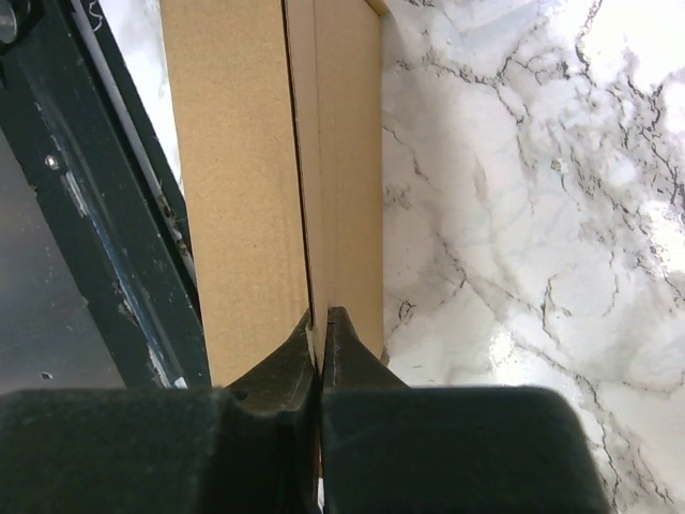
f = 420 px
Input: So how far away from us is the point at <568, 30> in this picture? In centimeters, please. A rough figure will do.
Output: About 16 centimeters
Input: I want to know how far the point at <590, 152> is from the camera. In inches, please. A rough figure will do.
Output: About 7 inches
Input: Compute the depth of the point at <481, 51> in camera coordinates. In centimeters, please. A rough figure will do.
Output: About 18 centimeters
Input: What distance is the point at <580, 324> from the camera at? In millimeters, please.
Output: About 190 millimeters
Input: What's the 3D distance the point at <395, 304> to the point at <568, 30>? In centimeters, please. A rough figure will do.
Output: About 15 centimeters
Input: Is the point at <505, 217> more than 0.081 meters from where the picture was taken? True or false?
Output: True
